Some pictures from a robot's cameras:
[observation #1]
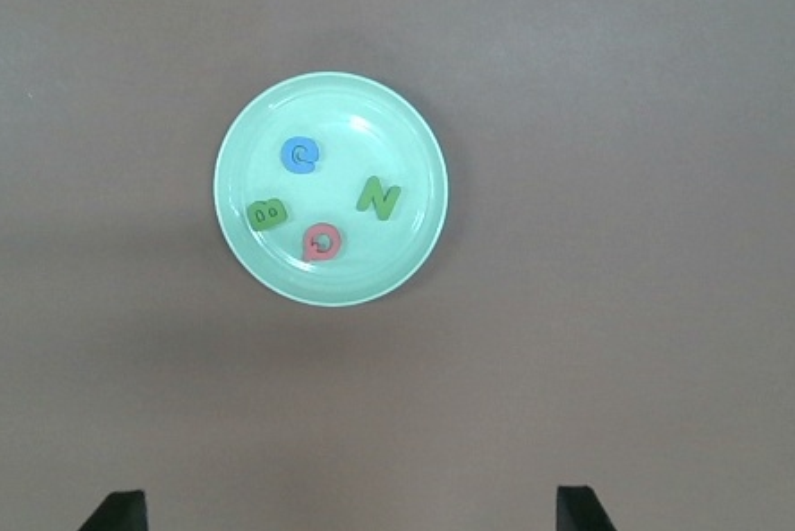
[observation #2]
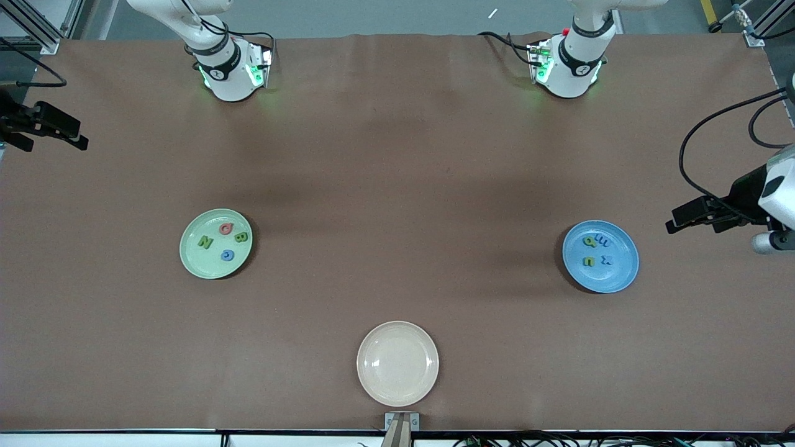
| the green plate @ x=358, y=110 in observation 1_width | 19.9 cm. |
